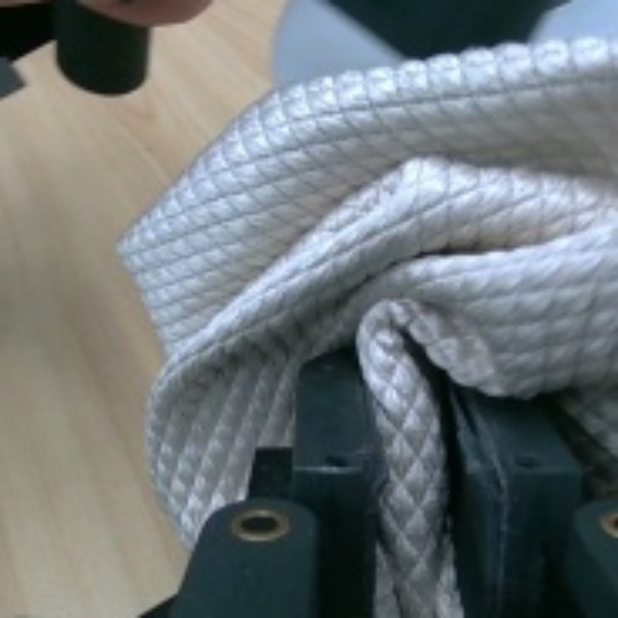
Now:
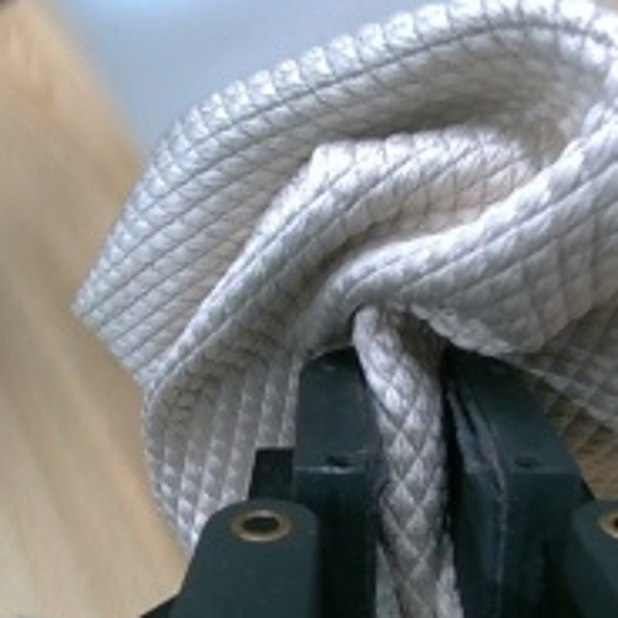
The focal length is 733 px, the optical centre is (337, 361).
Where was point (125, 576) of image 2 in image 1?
hidden
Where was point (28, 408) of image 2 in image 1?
[131, 431]
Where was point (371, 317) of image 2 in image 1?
moved
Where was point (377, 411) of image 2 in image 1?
moved
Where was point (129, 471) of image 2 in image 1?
hidden
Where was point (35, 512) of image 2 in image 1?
[139, 536]
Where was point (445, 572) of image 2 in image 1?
moved
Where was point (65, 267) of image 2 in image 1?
hidden
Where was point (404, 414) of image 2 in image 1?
moved
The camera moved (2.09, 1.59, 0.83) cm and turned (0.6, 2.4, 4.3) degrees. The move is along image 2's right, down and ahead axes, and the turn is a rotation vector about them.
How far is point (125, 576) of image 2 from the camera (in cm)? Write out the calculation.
In image 1: hidden, so can't triangulate
Depth by eye ≈ 17.9 cm
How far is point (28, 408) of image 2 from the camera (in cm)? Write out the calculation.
In image 1: (131, 431)
Lens distortion: small
With the camera's turn undone = (131, 431) rotated by (-0.6, -2.4, -4.3) degrees = (103, 456)
Parallax in x = 103 - 28 = 75 px
Pixels from centre = 103 - 337 = -234 px
Depth = (focal length × move right - pixels from centre × move ahead) / parallax = (733 × 2.09 - (-234) × 0.83) / 75 = (1531.97 - (-194.22)) / 75 = 1726.19 / 75 = 23.0 cm
